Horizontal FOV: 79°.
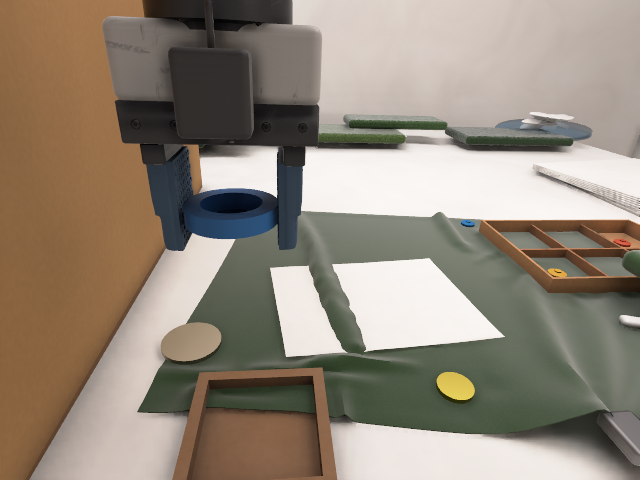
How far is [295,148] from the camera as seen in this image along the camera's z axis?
7.81 inches

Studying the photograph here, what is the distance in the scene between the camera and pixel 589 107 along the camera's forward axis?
2.06 metres

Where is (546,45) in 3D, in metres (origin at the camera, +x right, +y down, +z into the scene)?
(1.124, -0.965, 1.909)

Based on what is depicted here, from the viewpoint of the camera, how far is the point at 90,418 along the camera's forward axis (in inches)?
13.33

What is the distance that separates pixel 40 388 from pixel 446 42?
81.35 inches

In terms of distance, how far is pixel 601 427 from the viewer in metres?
0.32

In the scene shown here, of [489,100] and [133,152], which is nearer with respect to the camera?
[133,152]

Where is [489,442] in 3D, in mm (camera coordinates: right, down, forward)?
(146, 174, 331)

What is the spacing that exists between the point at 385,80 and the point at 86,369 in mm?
1873

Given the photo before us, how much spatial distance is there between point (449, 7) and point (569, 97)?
82.1 centimetres

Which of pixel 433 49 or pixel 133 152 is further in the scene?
pixel 433 49

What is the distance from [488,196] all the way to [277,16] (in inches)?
34.62

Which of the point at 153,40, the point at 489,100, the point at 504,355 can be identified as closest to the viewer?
the point at 153,40

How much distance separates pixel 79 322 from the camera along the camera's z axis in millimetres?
362

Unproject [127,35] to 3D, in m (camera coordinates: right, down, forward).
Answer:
(-0.083, -0.088, 0.165)

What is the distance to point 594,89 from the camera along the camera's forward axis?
202.5 cm

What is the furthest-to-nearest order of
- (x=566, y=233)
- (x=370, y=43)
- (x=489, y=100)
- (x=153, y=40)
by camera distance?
(x=489, y=100) > (x=370, y=43) > (x=566, y=233) > (x=153, y=40)

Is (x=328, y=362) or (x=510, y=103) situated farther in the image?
(x=510, y=103)

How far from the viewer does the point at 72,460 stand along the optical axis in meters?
0.30

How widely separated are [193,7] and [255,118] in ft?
0.17

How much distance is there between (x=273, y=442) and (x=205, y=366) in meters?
0.12

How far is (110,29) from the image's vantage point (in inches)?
6.44

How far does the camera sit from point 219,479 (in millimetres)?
291
